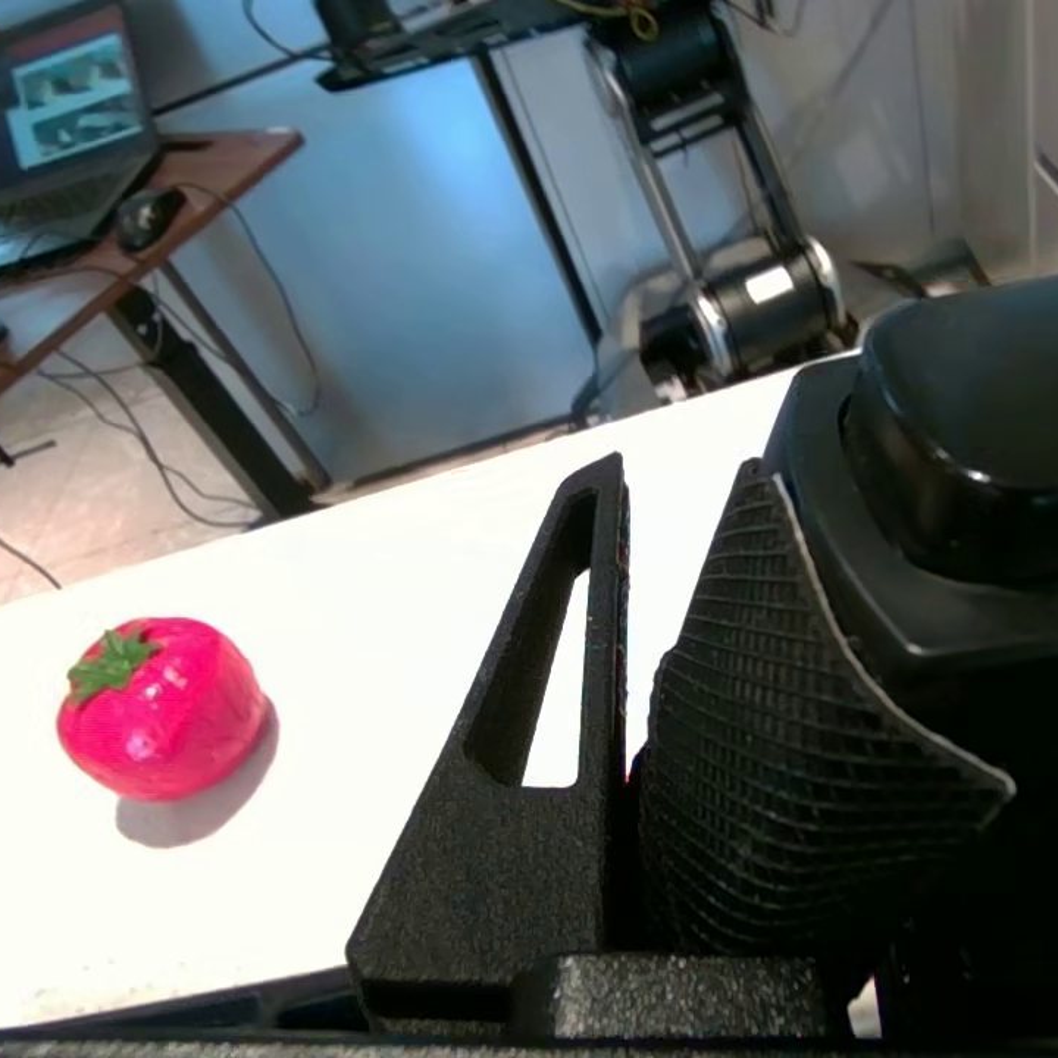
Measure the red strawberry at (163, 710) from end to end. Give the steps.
Actual size ≈ 8.1 cm
Edges: (85, 650), (238, 769)
Size in the image = √((238 - 85)² + (769 - 650)²) = 194 px
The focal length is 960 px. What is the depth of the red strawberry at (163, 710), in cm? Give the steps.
Distance from the camera = focal length · actual size / size in the image = 960 · 8.1 / 194 = 40.1 cm
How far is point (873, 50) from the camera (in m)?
1.456
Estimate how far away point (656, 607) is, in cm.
40.4
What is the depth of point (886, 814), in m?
0.064
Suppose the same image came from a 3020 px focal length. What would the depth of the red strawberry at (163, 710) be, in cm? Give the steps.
Distance from the camera = focal length · actual size / size in the image = 3020 · 8.1 / 194 = 126.1 cm
